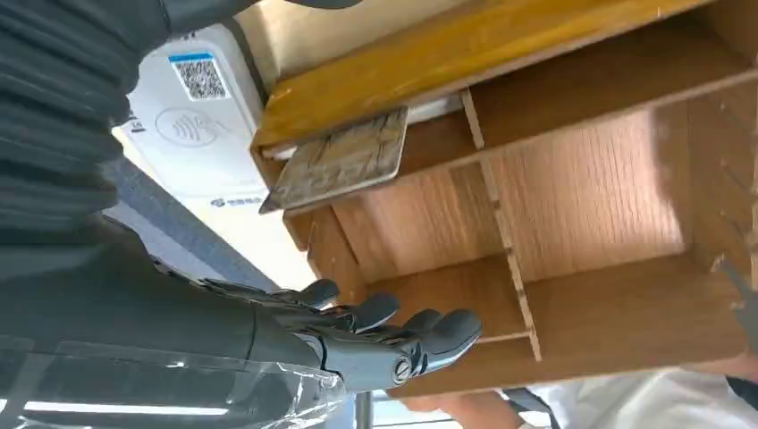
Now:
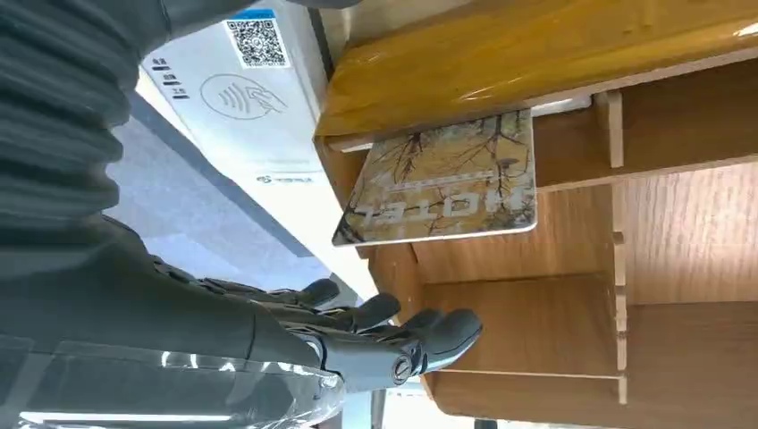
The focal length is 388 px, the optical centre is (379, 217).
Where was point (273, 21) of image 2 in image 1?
[212, 61]
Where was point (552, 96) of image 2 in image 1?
[423, 97]
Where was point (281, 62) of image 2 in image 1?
[222, 94]
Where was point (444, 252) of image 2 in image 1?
[380, 251]
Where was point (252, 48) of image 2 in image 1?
[197, 84]
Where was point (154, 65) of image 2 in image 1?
hidden
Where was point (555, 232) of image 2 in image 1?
[466, 220]
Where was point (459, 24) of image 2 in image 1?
[362, 56]
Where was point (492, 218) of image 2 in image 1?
[369, 175]
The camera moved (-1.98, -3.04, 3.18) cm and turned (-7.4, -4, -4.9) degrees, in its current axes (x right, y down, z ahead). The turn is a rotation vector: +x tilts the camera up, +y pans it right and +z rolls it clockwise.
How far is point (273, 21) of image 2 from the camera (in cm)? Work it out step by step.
In image 1: (212, 61)
Lens distortion: small
Corrected for the turn = (212, 61) rotated by (7.4, 4, 4.9) degrees = (250, -9)
Parallax in y = -9 - 21 = -30 px
Pixels from centre = -9 - 217 = -226 px
Depth = (focal length × move down - pixels from centre × move ahead) / parallax = (388 × (-3.04) - (-226) × 3.18) / (-30) = (-1179.52 - (-718.68)) / (-30) = -460.84 / (-30) = 15.4 cm
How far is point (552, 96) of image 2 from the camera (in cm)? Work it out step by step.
In image 1: (423, 97)
Lens distortion: small
Corrected for the turn = (423, 97) rotated by (7.4, 4, 4.9) degrees = (467, 43)
Parallax in x = 467 - 552 = -85 px
Pixels from centre = 467 - 379 = 88 px
Depth = (focal length × move right - pixels from centre × move ahead) / parallax = (388 × (-1.98) - 88 × 3.18) / (-85) = (-768.24 - 279.84) / (-85) = -1048.08 / (-85) = 12.3 cm
